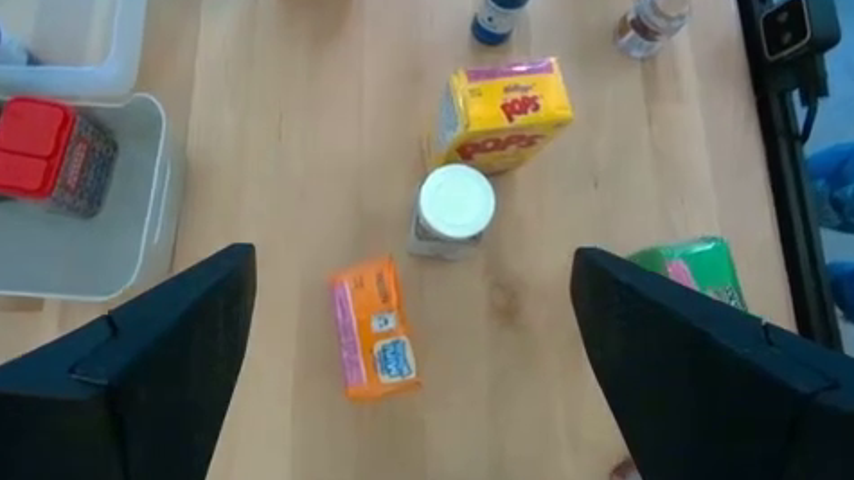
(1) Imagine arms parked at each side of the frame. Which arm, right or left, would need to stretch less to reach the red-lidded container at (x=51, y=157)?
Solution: left
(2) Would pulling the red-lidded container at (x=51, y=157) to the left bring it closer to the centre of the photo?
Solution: no
